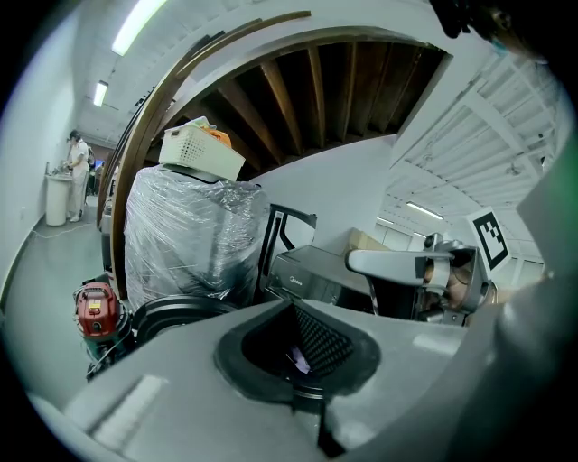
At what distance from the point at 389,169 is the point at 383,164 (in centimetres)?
11.3

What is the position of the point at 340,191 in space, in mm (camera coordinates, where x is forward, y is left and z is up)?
(1568, -607, 505)

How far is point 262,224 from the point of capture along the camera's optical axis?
2.068 feet

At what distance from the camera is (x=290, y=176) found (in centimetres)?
160.4

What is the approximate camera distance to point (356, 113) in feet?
3.498

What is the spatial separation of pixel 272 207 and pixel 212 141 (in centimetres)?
78.4

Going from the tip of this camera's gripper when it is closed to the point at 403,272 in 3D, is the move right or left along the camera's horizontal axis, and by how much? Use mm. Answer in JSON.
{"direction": "right", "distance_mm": 94}

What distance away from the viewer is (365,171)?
149.3 cm

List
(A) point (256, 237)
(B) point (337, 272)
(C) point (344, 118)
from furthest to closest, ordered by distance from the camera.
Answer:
(C) point (344, 118)
(A) point (256, 237)
(B) point (337, 272)

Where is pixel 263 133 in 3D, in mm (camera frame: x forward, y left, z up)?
(1056, 239, 902)

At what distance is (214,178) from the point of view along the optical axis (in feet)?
1.320

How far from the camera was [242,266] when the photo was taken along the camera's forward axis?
55.4 cm

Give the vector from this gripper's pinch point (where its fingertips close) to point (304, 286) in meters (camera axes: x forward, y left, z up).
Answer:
(0.322, -0.041, -0.123)

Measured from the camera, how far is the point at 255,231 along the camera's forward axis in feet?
1.873

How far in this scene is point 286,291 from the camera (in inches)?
17.95

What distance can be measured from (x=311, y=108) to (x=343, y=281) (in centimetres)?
128.0

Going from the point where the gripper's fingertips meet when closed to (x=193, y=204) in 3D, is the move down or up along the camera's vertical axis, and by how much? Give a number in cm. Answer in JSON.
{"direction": "up", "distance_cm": 14.2}

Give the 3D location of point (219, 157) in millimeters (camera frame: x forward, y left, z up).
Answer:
(483, 287, 311)

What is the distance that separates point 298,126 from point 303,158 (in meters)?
0.422

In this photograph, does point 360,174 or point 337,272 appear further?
point 360,174

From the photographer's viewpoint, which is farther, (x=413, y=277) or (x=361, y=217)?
(x=361, y=217)

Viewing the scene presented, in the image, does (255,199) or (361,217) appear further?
(361,217)

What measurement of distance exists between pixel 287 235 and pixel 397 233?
15.937 feet

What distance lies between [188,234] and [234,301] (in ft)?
1.176

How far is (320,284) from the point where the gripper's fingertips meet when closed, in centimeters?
33.5

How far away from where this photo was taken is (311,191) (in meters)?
1.604

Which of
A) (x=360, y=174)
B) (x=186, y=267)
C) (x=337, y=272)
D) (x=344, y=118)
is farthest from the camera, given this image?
(x=360, y=174)
